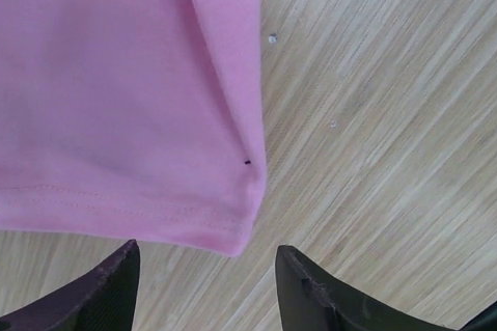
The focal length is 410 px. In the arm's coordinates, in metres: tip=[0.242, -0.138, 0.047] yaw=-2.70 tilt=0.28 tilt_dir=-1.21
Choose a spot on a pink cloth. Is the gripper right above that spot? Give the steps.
Pink cloth: pixel (75, 90)
Where the gripper would land: (209, 193)
Gap right in the picture ≈ -0.050 m
Gap up in the picture ≈ 0.047 m
Picture right, in the arm's axes = (cos(yaw), sin(yaw)) = (cos(-2.70), sin(-2.70)) = (-0.904, -0.427)
Picture up, in the arm's axes = (-sin(yaw), cos(yaw)) = (0.427, -0.904)
Move = gap right × picture right + gap up × picture up = -0.050 × (-0.904, -0.427) + 0.047 × (0.427, -0.904) = (0.065, -0.021) m
Target = tip + move = (0.242, -0.138) + (0.065, -0.021) = (0.307, -0.159) m
Distance to move = √(0.065² + (-0.021)²) = 0.068 m
Lined up (within 0.02 m)? 0.068 ≥ 0.02, so no
